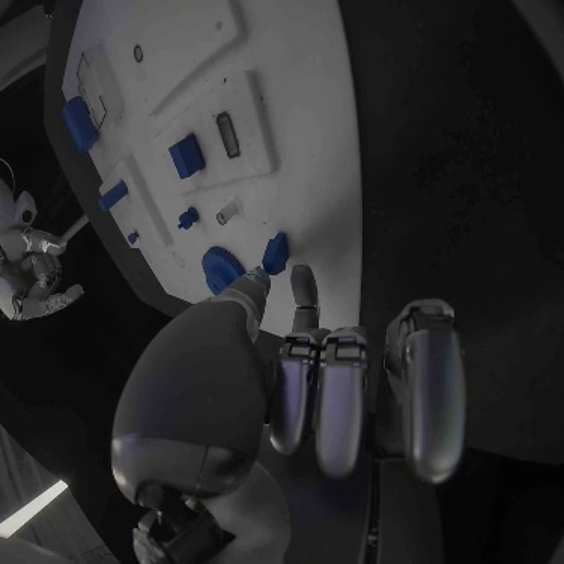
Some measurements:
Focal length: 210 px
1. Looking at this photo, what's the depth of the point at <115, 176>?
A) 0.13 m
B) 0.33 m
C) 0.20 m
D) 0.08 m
C)
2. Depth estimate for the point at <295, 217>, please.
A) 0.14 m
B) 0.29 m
A)
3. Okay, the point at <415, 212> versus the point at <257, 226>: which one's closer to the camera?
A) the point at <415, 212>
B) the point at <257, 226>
A)
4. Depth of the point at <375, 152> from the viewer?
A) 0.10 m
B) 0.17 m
A)
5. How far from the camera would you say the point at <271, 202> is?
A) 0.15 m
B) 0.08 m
A)
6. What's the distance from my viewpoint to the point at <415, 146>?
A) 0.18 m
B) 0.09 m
B)
